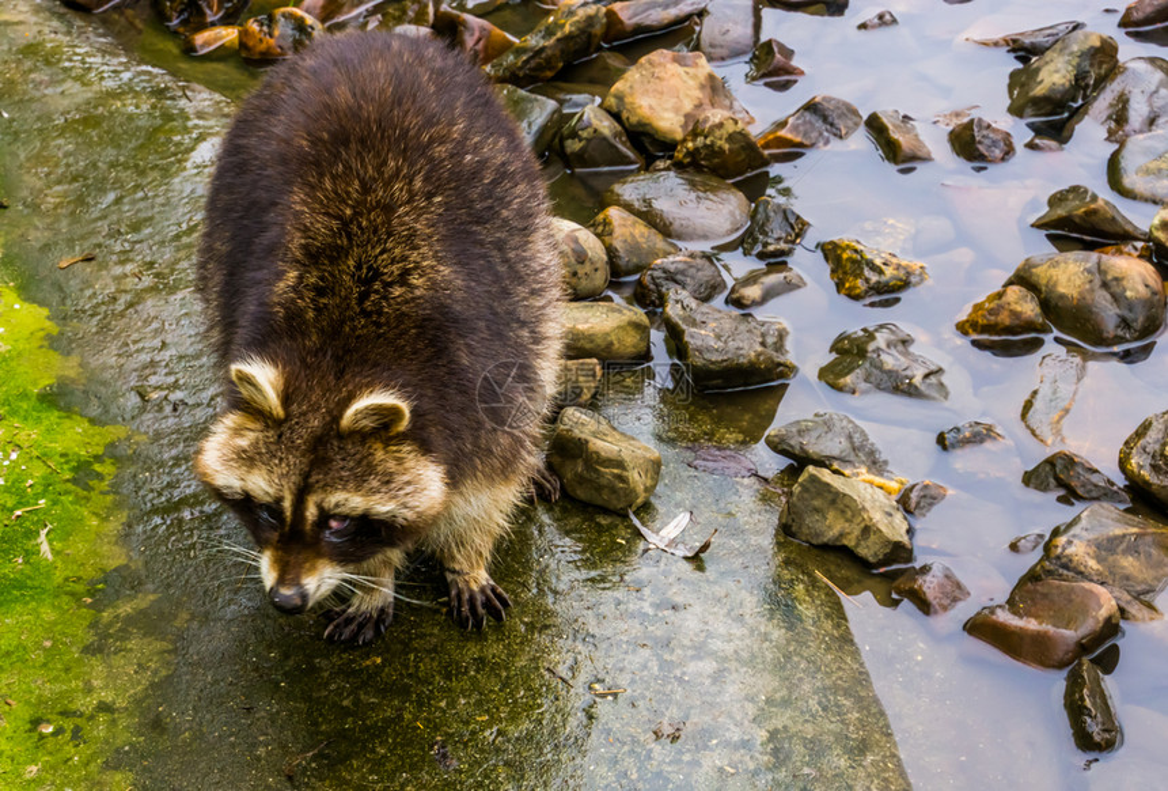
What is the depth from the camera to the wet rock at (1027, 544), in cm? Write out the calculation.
Opposite edges: (1008, 548), (1046, 536)
Real size across the line of sight ≈ 14.4 cm
Size in the image = sqrt((1046 - 1008)^2 + (548 - 536)^2) = 40 px
Focal length ≈ 960 px
Depth = focal length * real size / size in the image = 960 * 14.4 / 40 = 345.6 cm
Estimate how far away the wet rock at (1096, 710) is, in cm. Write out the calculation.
Opposite edges: (1076, 661), (1103, 752)
Real size across the line of sight ≈ 28.7 cm
Size in the image = sqrt((1103 - 1076)^2 + (752 - 661)^2) = 95 px
Depth = focal length * real size / size in the image = 960 * 28.7 / 95 = 290.0 cm
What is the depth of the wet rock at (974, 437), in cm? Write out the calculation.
Opposite edges: (936, 440), (997, 428)
Real size across the line of sight ≈ 25.5 cm
Size in the image = sqrt((997 - 936)^2 + (440 - 428)^2) = 62 px
Depth = focal length * real size / size in the image = 960 * 25.5 / 62 = 394.8 cm
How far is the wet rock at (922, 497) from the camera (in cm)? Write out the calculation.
Opposite edges: (905, 512), (938, 483)
Real size across the line of sight ≈ 16.8 cm
Size in the image = sqrt((938 - 905)^2 + (512 - 483)^2) = 44 px
Depth = focal length * real size / size in the image = 960 * 16.8 / 44 = 366.5 cm
